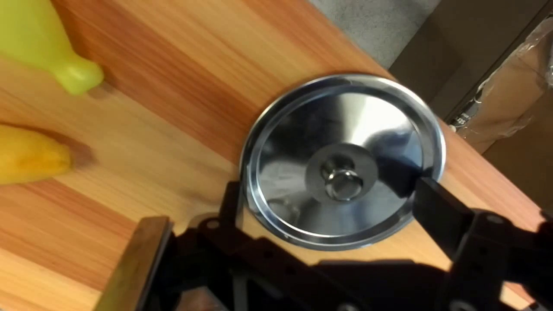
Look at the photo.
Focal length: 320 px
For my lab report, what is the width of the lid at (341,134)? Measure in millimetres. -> 102
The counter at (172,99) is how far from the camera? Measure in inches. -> 5.7
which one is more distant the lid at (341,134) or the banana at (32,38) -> lid
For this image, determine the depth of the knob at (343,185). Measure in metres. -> 0.155
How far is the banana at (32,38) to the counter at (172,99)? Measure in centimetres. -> 5.3
